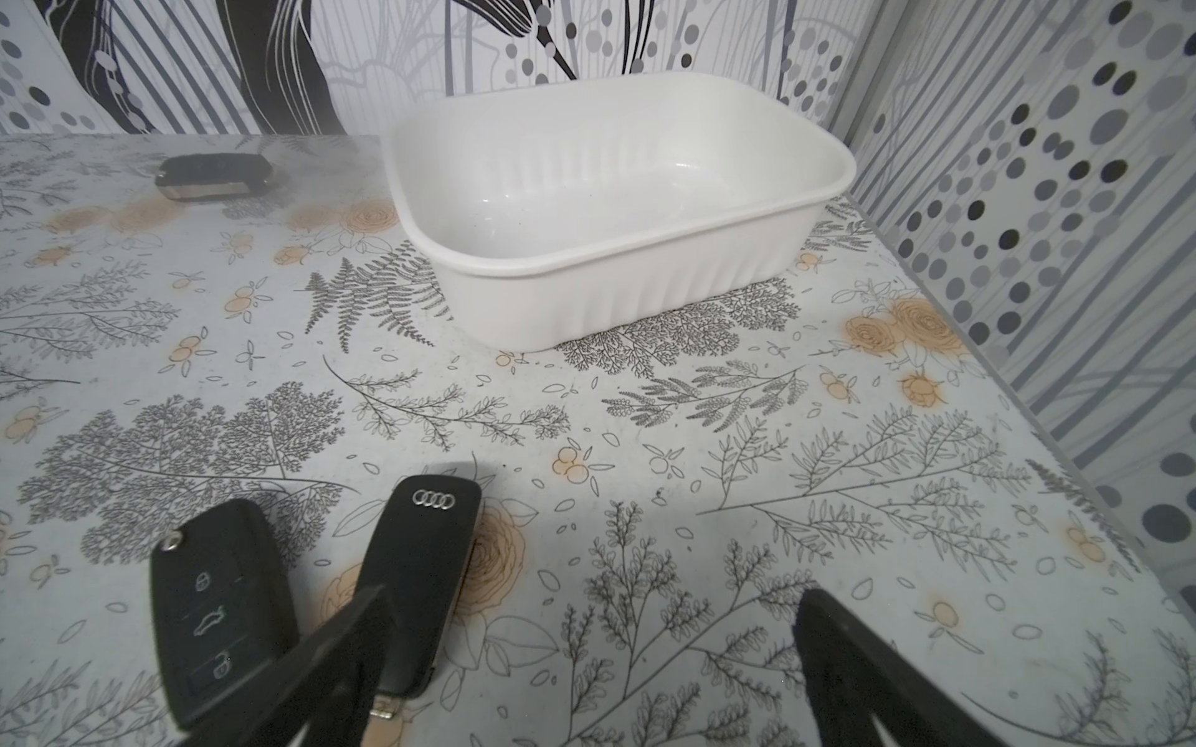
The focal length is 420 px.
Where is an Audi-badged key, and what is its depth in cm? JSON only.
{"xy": [422, 583], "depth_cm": 13.9}
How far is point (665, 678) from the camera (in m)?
0.142
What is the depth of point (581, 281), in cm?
19.0
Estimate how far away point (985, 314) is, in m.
0.304
